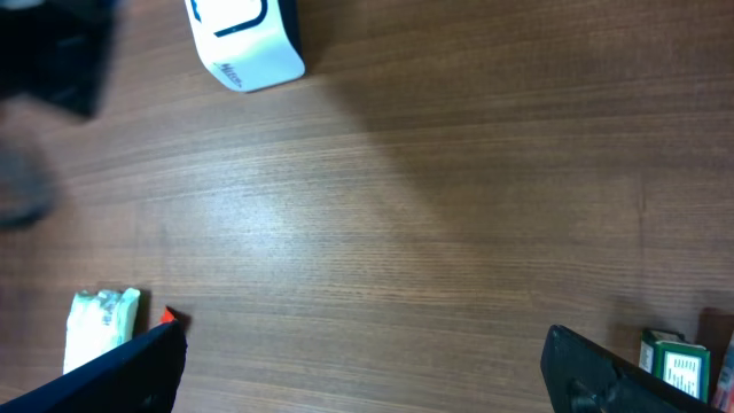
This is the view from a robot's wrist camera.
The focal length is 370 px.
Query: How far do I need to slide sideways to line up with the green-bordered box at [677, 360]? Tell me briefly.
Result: 0.192 metres to the right, roughly.
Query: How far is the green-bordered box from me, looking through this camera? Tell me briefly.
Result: It's about 0.226 metres away.
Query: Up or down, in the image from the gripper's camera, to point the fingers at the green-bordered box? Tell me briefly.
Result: Down, as the camera sees it.
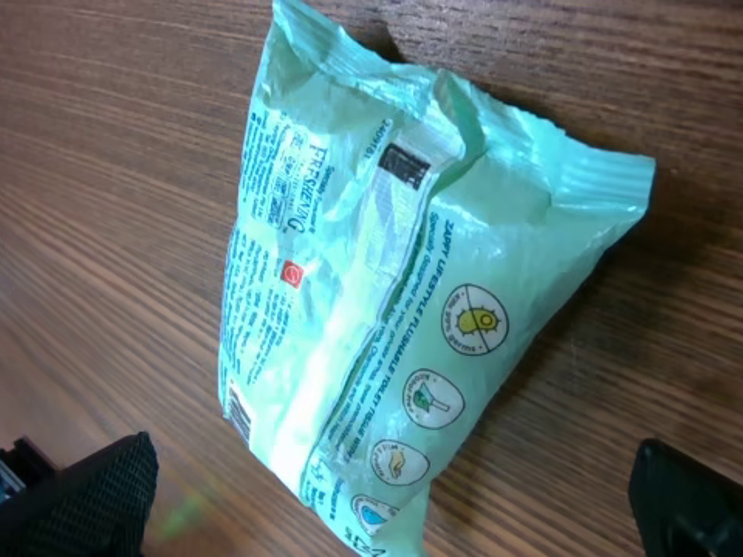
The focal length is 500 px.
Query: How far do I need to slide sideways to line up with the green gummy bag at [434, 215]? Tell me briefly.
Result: 0.007 metres to the right, roughly.
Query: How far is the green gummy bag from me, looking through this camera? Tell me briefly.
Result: It's about 0.082 metres away.
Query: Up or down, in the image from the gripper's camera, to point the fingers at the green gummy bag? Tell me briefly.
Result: Up, as the camera sees it.
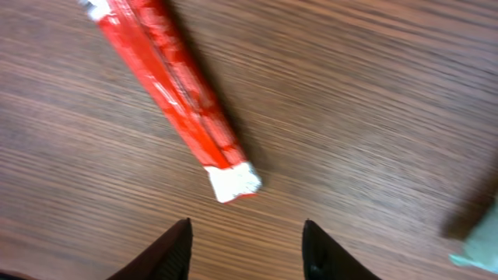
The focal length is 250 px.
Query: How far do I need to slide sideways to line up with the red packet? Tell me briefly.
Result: 0.043 metres to the left, roughly.
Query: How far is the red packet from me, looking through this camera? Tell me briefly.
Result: It's about 0.096 metres away.
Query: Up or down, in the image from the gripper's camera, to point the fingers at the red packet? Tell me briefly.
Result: Up, as the camera sees it.
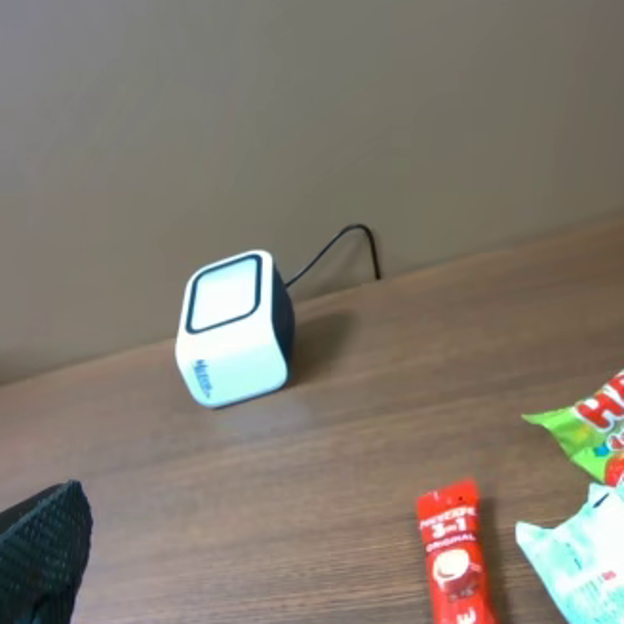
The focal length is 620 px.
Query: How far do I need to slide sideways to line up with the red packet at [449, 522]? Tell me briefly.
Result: 0.031 metres to the right, roughly.
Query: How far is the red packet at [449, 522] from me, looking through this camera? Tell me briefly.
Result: It's about 0.313 metres away.
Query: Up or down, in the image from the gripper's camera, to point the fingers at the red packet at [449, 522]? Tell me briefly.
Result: Down, as the camera sees it.
